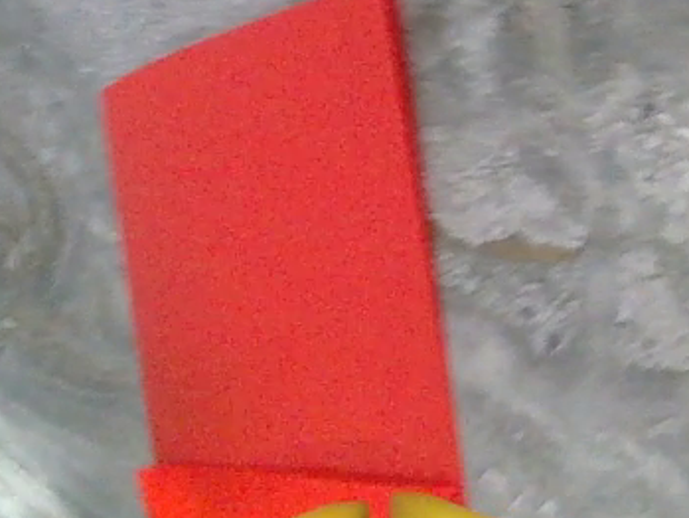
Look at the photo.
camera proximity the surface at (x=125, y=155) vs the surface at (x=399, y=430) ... The surface at (x=399, y=430)
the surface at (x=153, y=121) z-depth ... 20.7 centimeters
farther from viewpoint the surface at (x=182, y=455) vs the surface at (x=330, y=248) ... The surface at (x=182, y=455)
